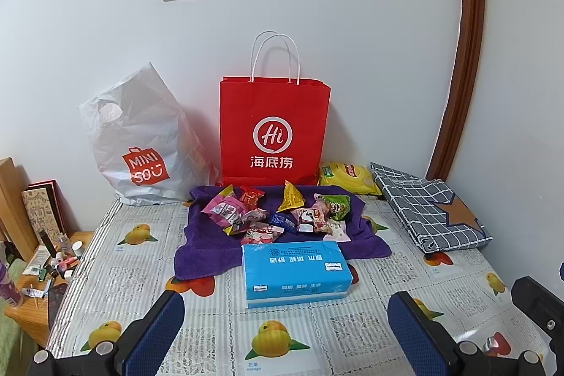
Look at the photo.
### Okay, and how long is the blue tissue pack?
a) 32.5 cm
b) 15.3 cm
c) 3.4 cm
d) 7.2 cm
b

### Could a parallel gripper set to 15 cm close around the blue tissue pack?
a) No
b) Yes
b

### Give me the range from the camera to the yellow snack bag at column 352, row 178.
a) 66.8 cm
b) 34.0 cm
a

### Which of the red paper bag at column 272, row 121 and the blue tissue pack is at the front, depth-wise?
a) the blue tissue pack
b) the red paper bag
a

